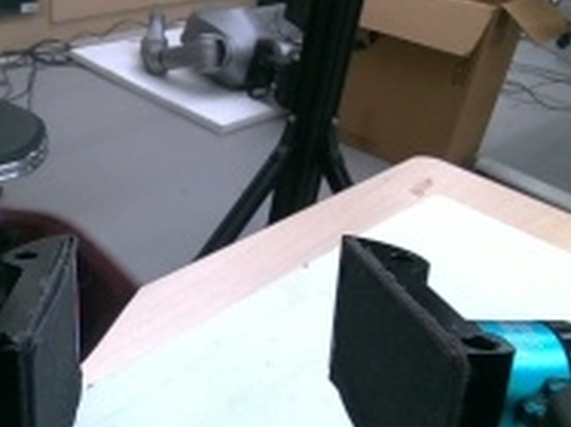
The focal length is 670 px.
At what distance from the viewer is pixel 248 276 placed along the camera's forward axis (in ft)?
1.67

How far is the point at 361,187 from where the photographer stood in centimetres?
68.5

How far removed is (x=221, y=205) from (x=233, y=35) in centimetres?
82.3

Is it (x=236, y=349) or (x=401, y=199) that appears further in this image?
(x=401, y=199)

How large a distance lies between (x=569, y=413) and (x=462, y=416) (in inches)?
0.45

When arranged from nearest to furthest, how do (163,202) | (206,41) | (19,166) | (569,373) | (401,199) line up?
(569,373)
(401,199)
(19,166)
(163,202)
(206,41)

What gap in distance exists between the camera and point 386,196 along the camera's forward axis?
67.1cm

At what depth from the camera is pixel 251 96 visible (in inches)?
97.90

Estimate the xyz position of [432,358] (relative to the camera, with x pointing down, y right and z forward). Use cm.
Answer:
(1.7, 1.7, 8.2)

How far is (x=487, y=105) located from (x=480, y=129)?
85 millimetres

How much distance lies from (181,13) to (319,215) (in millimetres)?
2918

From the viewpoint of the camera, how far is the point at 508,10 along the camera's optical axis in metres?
1.94

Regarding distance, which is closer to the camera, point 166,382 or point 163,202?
point 166,382

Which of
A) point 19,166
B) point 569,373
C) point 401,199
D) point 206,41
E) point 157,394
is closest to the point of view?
point 569,373

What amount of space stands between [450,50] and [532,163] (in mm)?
676

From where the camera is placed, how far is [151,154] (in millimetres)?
2065

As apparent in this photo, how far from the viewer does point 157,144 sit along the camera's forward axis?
2.13m

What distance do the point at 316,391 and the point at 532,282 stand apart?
23.0 cm

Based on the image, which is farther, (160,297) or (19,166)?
(19,166)

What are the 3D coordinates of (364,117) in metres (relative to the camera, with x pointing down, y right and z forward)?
(-0.306, 0.241, 2.263)

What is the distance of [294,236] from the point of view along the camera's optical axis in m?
0.58

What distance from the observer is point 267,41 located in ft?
8.15

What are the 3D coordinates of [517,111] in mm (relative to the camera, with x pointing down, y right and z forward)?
(-395, 885, 2886)
